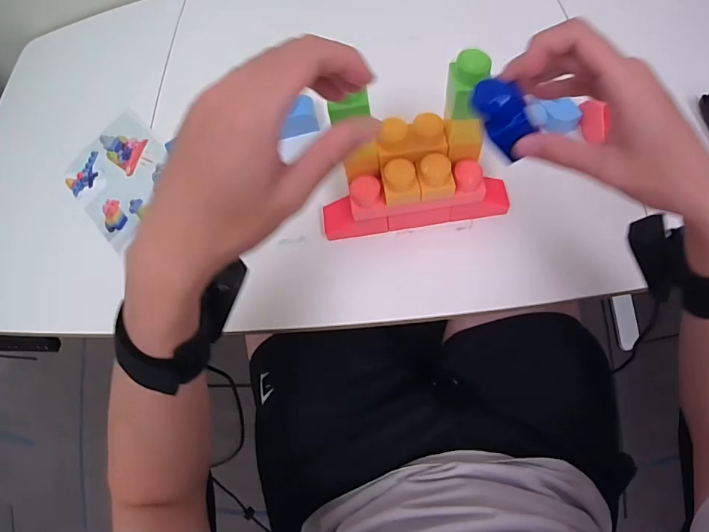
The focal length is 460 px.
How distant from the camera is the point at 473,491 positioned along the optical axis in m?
0.363

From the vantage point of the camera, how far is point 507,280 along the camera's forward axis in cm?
47.2

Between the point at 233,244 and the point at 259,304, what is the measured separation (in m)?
0.278

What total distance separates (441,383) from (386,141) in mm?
274

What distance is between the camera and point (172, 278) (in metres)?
0.228

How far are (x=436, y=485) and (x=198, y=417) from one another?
21.7 centimetres

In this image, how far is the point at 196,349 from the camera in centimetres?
26.9

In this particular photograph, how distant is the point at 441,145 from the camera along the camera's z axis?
40.1 cm

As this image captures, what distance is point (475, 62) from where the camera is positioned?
31.3cm

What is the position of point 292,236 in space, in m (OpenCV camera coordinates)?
(-0.066, -0.031, 0.489)

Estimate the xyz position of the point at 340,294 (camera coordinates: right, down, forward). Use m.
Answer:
(-0.015, 0.030, 0.490)

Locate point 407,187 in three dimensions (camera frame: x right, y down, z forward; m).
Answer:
(0.048, -0.070, 0.408)

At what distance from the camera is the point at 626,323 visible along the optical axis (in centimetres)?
110.4

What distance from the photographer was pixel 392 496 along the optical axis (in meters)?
0.389

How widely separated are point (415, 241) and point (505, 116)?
0.234 meters

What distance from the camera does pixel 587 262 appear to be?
17.83 inches
